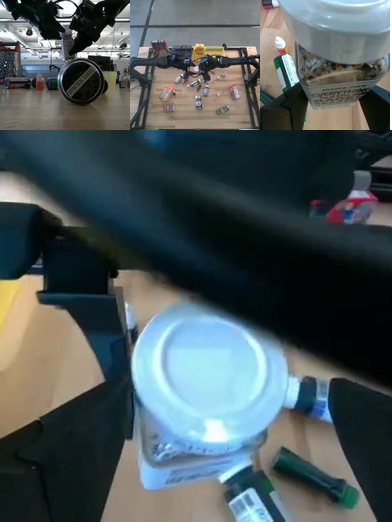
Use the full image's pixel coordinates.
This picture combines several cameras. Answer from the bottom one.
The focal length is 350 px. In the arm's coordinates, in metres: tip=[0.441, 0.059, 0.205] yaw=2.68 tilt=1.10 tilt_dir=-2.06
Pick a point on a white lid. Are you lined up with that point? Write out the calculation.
White lid: at (202, 372)
Going straight down, the gripper lands at: (231, 390)
Error right in the image ≈ -0.009 m
Error up in the image ≈ -0.004 m
Image right, in the arm's axes = (cos(yaw), sin(yaw)) = (cos(2.68), sin(2.68)) = (-0.895, 0.445)
Image up, in the arm's axes = (-sin(yaw), cos(yaw)) = (-0.445, -0.895)
Move = error right × image right + error up × image up = -0.009 × (-0.895, 0.445) + (-0.004) × (-0.445, -0.895) = (0.010, 0.000) m
New position = tip + move = (0.441, 0.059) + (0.010, 0.000) = (0.451, 0.059) m
Distance to move = √(0.010² + 0.000²) = 0.010 m
Lined up (within 0.02 m)? 0.010 < 0.02, so yes
